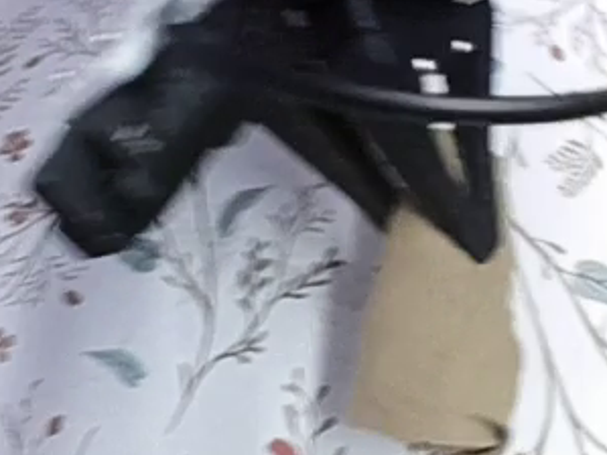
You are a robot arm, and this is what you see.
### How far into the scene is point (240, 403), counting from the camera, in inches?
9.0

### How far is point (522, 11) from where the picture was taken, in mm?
282

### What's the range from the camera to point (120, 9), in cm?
31.8

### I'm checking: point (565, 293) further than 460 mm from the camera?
Nope

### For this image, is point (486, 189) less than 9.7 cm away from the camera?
Nope

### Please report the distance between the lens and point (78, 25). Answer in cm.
31.8

